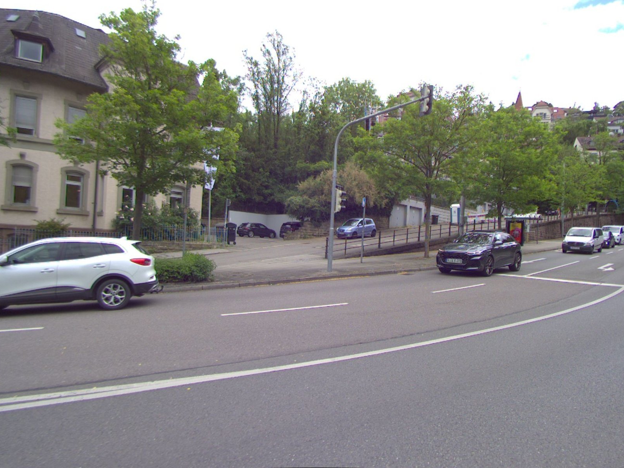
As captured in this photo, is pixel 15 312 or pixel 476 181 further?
pixel 476 181

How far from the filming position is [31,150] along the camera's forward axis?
21.0 metres

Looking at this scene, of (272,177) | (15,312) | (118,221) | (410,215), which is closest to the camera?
(15,312)

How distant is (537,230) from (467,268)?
109 feet

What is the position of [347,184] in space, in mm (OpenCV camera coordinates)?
(2917, -3880, 31339)

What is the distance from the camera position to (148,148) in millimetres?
14218

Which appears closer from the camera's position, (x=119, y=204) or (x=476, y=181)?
(x=119, y=204)

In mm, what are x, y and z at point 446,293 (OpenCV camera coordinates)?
(3570, 1526, 10095)

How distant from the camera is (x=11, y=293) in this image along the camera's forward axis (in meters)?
7.93

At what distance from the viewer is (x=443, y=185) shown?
1886cm

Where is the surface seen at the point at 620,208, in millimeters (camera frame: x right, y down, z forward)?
(48505, -3932, 59427)

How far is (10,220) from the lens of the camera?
67.8 feet

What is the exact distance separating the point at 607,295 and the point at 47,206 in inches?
994

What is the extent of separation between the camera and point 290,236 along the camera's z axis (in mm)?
29499

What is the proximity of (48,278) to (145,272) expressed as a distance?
1.86m

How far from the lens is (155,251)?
9.14m

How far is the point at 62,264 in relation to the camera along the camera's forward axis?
27.2 feet

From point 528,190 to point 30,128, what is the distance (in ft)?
112

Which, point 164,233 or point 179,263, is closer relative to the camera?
point 179,263

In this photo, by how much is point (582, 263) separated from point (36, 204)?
28.6 m

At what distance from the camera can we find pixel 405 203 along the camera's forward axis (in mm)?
39592

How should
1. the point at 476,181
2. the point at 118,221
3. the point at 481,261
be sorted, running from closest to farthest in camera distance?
the point at 481,261, the point at 118,221, the point at 476,181

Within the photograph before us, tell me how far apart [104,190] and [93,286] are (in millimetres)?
15360
